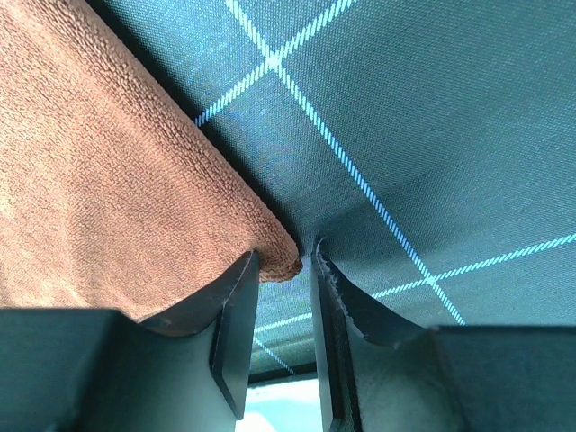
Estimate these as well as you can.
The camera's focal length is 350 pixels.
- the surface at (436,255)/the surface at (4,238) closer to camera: The surface at (436,255).
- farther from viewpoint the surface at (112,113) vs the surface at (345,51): The surface at (112,113).
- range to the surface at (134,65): 11 cm.
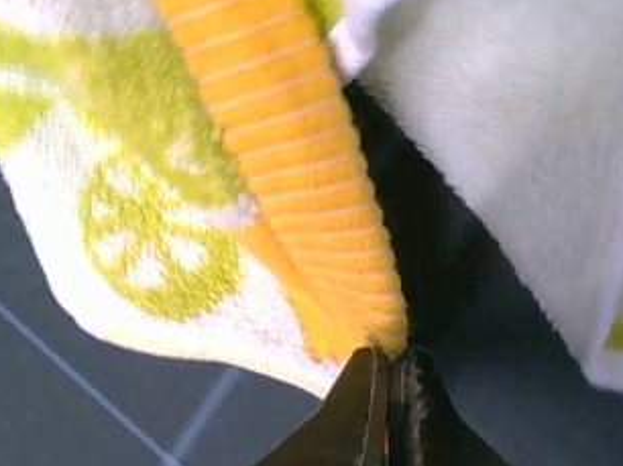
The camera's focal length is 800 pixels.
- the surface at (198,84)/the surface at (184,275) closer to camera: The surface at (198,84).
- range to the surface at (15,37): 14 cm.
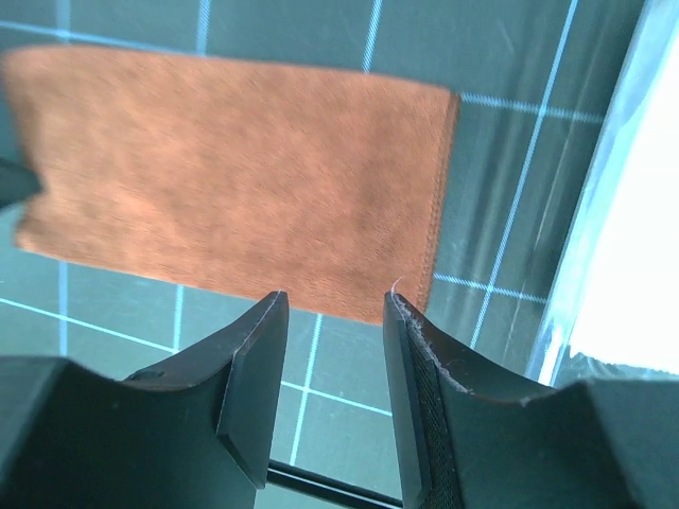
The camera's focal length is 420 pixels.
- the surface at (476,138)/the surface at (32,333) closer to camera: The surface at (476,138).
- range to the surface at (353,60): 25 cm.
